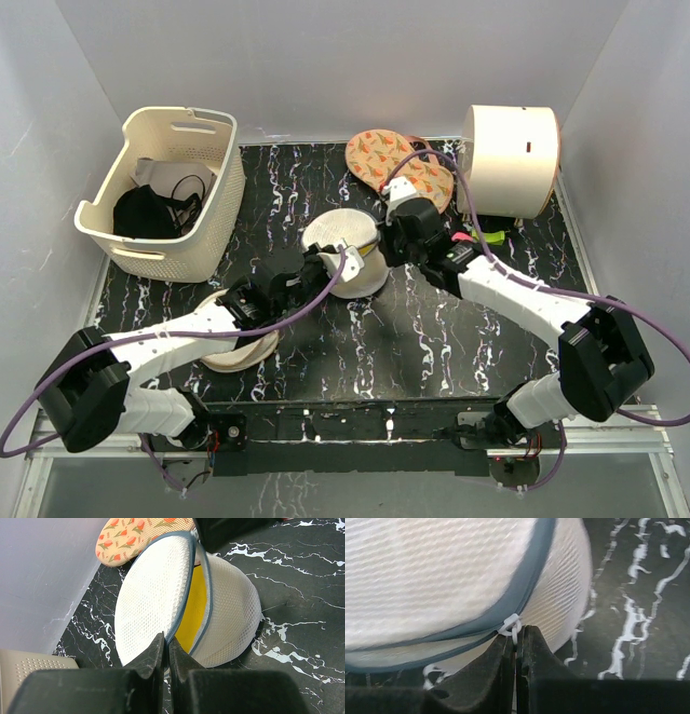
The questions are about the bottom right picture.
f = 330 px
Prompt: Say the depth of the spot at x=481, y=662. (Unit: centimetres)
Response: 9.9 cm.

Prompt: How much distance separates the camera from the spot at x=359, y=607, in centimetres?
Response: 12.0 cm.

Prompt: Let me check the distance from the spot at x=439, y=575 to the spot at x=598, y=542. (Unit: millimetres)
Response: 180 mm.

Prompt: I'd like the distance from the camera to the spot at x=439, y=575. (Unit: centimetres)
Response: 12.4 cm.

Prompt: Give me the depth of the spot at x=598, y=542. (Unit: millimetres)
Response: 269 mm.

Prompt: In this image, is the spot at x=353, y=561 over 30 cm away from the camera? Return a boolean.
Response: False

